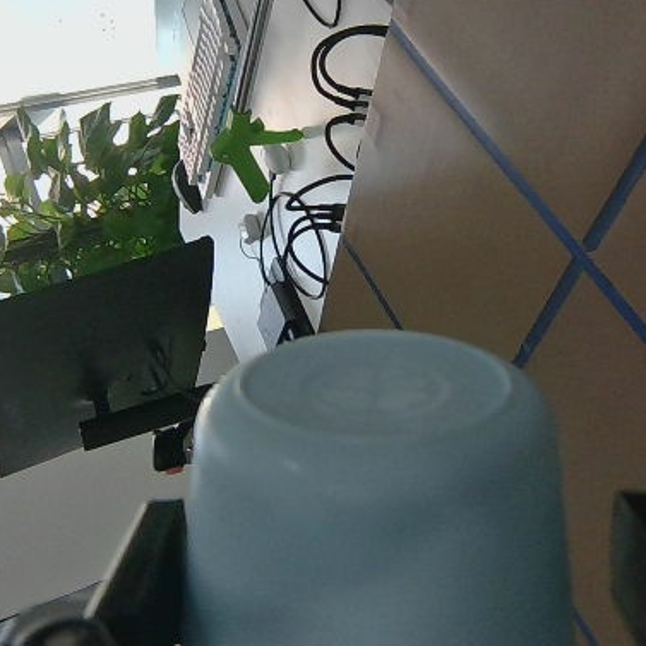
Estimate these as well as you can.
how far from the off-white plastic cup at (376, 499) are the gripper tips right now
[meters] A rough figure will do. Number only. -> 0.06
